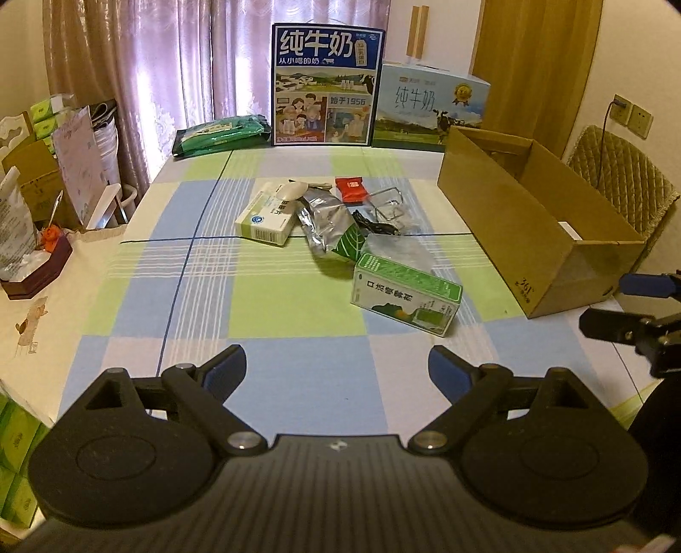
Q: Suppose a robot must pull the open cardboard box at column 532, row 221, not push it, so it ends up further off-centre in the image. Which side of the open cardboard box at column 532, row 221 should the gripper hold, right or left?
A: Right
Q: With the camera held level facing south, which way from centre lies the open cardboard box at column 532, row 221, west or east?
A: West
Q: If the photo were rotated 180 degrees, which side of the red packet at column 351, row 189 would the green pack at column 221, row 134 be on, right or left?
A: Right
